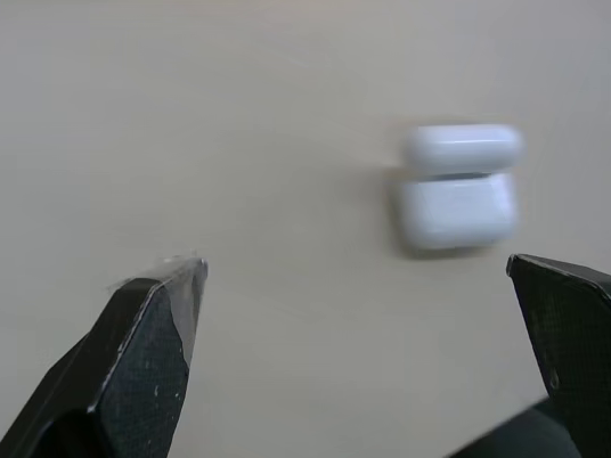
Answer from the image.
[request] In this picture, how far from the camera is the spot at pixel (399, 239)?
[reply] 0.191 meters
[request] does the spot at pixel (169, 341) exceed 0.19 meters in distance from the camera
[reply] no
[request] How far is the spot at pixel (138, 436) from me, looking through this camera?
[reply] 0.064 meters
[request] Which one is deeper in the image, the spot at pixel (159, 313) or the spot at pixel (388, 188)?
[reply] the spot at pixel (388, 188)
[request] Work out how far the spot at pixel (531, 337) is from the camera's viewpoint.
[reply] 0.092 meters
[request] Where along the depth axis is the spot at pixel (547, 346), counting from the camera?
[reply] 0.085 meters
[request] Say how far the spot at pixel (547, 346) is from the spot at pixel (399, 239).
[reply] 0.107 meters
